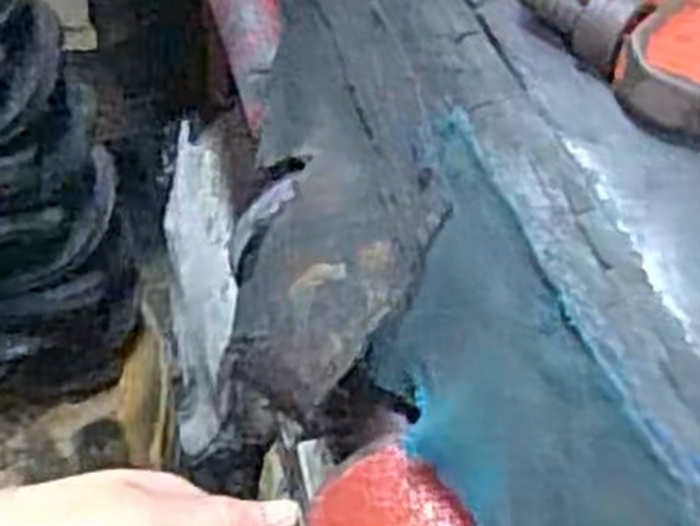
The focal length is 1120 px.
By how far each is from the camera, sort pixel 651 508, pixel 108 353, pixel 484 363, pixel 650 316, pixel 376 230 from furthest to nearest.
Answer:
pixel 108 353 > pixel 376 230 > pixel 484 363 > pixel 650 316 > pixel 651 508

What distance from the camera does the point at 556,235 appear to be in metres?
0.345

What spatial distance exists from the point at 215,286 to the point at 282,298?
615mm

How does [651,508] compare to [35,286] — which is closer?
[651,508]

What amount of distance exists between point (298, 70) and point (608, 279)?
263mm

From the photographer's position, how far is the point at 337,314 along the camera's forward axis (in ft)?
1.520

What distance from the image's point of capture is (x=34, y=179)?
0.771 m

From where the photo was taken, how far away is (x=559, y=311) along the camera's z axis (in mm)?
327

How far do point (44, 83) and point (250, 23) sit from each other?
0.582 feet

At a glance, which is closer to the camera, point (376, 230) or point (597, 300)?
point (597, 300)

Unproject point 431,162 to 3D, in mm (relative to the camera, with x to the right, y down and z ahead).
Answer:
(30, -36, 403)

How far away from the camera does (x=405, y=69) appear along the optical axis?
443mm

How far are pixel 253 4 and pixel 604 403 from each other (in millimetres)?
430

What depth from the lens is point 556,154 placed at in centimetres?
37.7

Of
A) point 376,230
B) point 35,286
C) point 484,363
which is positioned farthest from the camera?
point 35,286

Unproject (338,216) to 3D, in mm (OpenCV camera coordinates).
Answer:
(-4, -20, 481)

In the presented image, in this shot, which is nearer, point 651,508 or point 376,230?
point 651,508

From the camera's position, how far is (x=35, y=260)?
0.788 m

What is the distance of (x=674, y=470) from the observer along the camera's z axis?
282mm

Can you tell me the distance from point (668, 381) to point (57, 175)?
577 mm

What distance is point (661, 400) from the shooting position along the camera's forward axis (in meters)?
0.296

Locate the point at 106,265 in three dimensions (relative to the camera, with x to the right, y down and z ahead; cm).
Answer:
(-18.2, 0.1, 87.4)

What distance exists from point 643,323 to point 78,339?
2.020 feet
